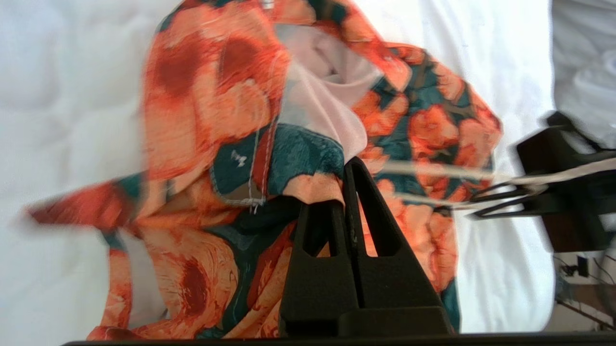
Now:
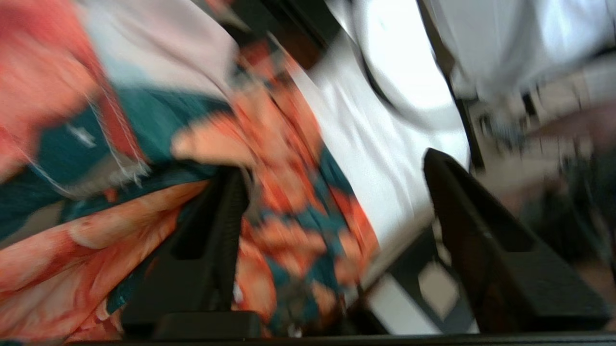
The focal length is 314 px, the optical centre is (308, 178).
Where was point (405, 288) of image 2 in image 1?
out of view
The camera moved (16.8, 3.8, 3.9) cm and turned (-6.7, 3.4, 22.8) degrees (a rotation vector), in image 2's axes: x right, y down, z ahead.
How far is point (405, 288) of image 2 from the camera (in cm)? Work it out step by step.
Same point in image 1: out of view, so can't triangulate
Depth by eye ~ 47.2 cm
